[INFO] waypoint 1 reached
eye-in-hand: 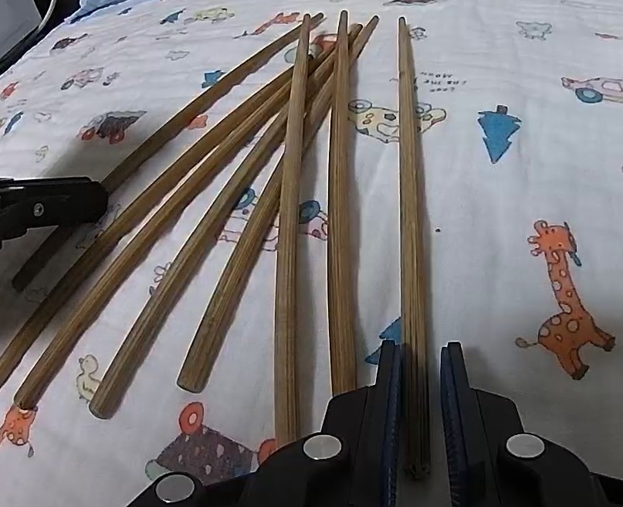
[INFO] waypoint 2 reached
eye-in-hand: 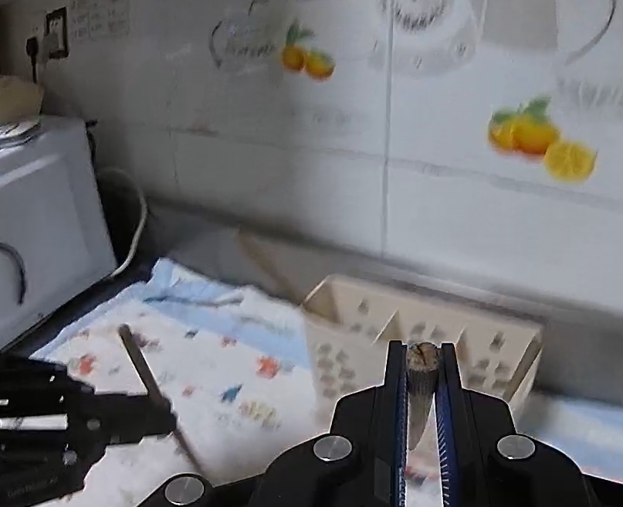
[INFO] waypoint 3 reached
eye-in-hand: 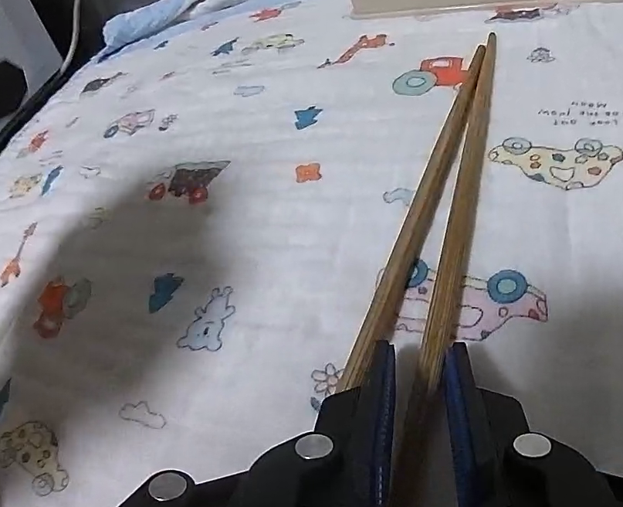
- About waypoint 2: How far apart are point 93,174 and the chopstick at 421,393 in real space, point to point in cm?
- about 64.5 cm
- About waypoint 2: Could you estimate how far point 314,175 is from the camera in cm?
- about 51.8 cm
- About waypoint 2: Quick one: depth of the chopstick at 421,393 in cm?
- about 11.2 cm
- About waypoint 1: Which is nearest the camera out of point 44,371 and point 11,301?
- point 44,371
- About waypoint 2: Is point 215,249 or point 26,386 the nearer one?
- point 26,386
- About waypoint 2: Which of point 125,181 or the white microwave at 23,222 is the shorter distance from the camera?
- the white microwave at 23,222
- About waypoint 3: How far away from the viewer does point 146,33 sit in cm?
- about 45.7 cm
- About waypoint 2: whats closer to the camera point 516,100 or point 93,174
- point 516,100
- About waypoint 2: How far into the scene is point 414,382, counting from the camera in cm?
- about 11.2 cm
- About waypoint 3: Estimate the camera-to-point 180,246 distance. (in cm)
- about 20.2 cm
